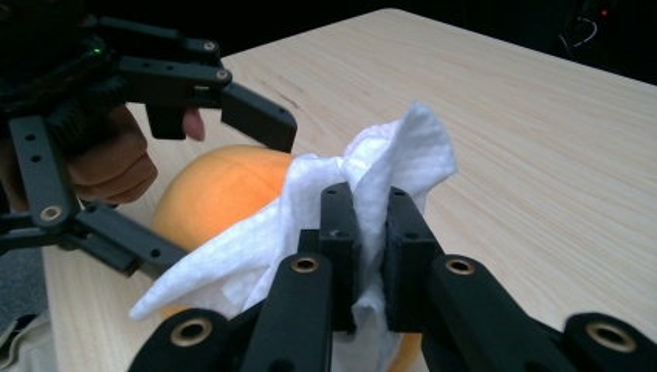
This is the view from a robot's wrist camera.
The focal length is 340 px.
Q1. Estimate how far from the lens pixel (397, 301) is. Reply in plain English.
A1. The estimated depth of pixel (397, 301) from the camera is 7.6 cm.

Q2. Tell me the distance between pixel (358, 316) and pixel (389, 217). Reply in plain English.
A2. A straight line from pixel (358, 316) to pixel (389, 217) would be 2.5 cm long.

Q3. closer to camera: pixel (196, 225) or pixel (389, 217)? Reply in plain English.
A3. Between pixel (196, 225) and pixel (389, 217), the lens is nearest to pixel (389, 217).

